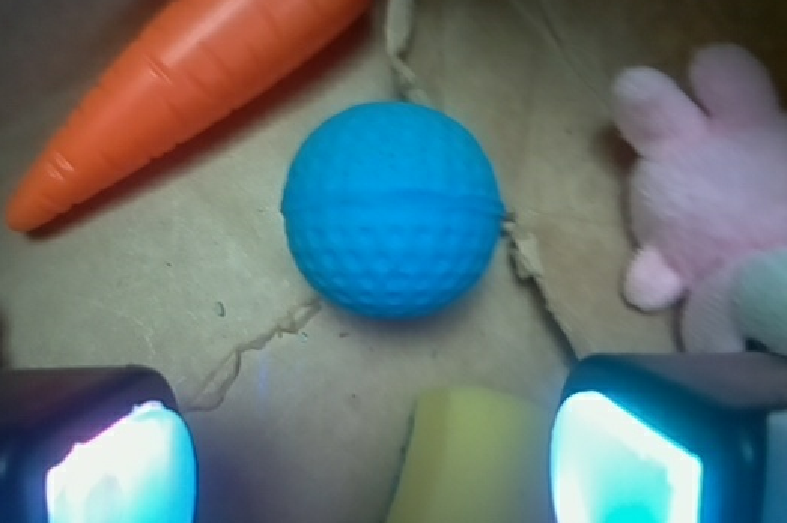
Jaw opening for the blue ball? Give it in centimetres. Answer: 3.7 cm
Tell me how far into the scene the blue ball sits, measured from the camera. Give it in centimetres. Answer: 7.5 cm
